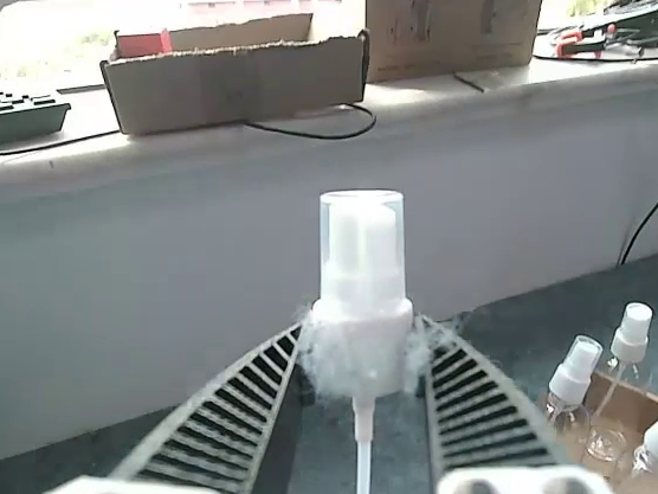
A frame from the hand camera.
<question>Tell me whether the surface at (162, 165) is closer to the camera than the surface at (236, 299). Return a boolean.</question>
<answer>true</answer>
<question>Tell me whether the surface at (504, 14) is closer to the camera than the surface at (113, 128). Return a boolean.</question>
<answer>false</answer>
<question>Tell me whether the surface at (155, 393) is closer to the camera than the surface at (626, 472). Return a boolean.</question>
<answer>false</answer>
<question>Determine whether the surface at (643, 326) is located at a distance greater than 0.2 m from the camera. Return a boolean.</question>
<answer>true</answer>
<question>how far between the surface at (162, 165) and the surface at (113, 128)
Answer in m.</question>
<answer>0.043 m</answer>
<question>Find the distance between the surface at (504, 14) and the surface at (155, 393). Answer in m.</question>
<answer>0.484 m</answer>
